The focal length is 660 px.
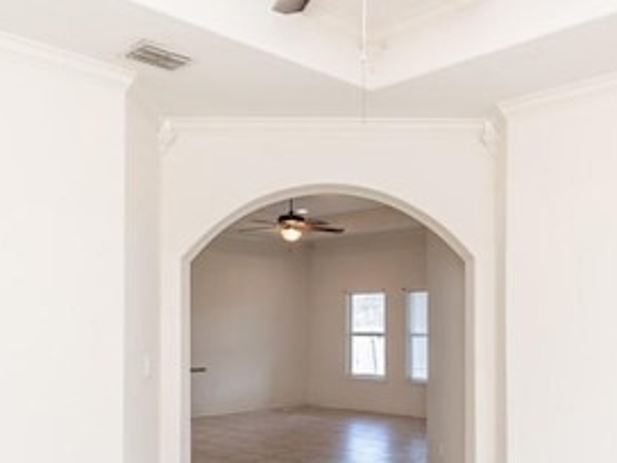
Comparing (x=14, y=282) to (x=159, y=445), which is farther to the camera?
(x=159, y=445)

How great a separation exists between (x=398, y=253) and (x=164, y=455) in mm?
7154

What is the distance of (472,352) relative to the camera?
3.98 m

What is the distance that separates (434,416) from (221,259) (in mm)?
5375

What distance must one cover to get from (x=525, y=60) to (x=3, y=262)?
99.3 inches

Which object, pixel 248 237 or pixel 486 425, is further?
pixel 248 237

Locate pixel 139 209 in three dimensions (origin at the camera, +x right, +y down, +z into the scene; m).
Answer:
(-0.90, -0.10, 3.59)

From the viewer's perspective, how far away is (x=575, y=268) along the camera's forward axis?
135 inches

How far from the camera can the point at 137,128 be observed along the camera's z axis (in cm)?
360

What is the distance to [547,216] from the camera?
11.7 feet

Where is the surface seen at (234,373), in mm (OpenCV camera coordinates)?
(-1187, 2325, 10460)

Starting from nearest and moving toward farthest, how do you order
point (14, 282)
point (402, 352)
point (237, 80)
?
point (14, 282) → point (237, 80) → point (402, 352)

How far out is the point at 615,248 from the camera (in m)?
3.28

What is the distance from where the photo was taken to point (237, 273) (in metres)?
10.7

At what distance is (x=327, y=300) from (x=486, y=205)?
24.9ft

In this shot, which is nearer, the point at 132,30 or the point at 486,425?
the point at 132,30

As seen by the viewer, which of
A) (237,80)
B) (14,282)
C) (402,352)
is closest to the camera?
(14,282)

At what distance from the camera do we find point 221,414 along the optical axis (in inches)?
398

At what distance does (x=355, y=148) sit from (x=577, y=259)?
4.71ft

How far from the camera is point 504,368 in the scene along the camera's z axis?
145 inches

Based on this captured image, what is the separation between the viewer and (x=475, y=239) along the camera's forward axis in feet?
13.0

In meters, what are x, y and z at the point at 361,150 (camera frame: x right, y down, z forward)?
(0.32, -0.46, 4.05)

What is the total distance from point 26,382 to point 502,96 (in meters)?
2.78
